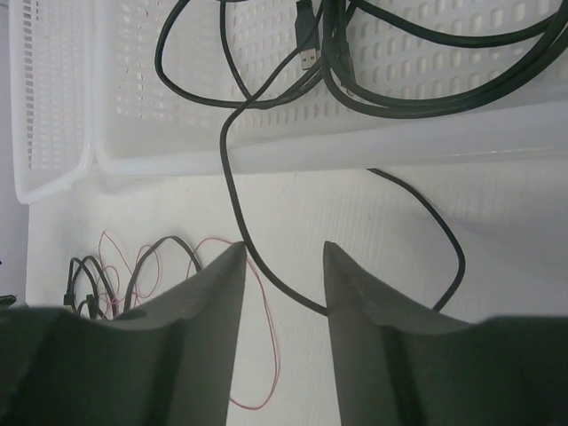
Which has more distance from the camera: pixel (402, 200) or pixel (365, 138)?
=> Pixel (402, 200)
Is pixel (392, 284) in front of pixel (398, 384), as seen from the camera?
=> No
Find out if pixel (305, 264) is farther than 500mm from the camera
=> No
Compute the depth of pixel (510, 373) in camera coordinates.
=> 33mm
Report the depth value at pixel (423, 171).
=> 210mm
